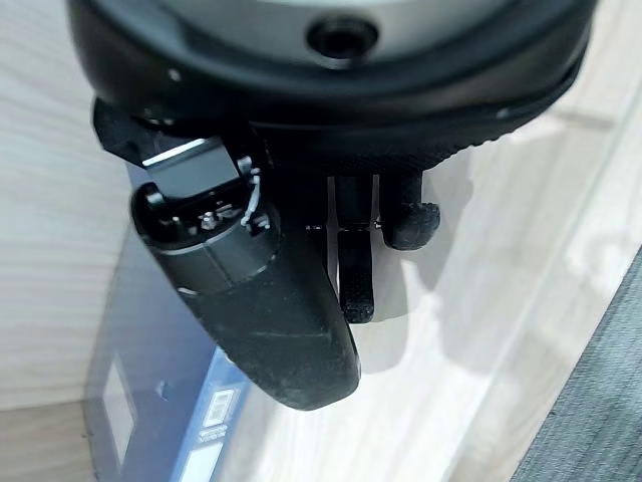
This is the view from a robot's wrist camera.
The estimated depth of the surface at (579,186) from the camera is 8.6 cm.
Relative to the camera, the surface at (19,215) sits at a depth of 26.5 cm.
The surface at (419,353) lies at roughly 11.2 cm from the camera.
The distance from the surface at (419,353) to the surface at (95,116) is 11.5 cm.
